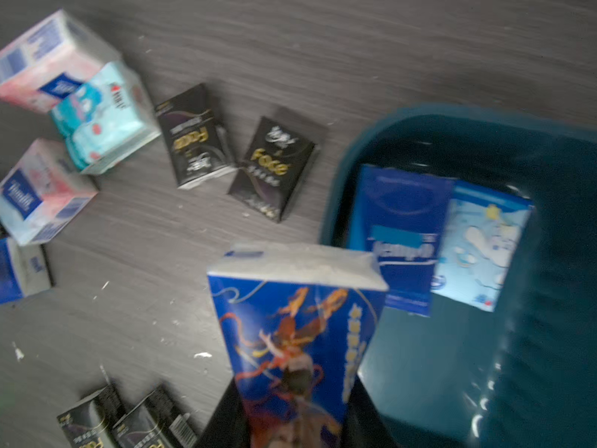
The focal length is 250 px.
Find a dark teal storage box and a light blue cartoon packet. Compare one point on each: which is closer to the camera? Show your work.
Dark teal storage box: at (523, 375), depth: about 17.0 cm
Light blue cartoon packet: at (105, 122), depth: about 19.7 cm
Compare the depths: 17.0 < 19.7
Closer: dark teal storage box
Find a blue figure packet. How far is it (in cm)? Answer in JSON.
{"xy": [299, 297], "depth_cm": 6.4}
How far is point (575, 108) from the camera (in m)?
0.175
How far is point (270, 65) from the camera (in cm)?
20.5
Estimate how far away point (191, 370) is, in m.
0.234
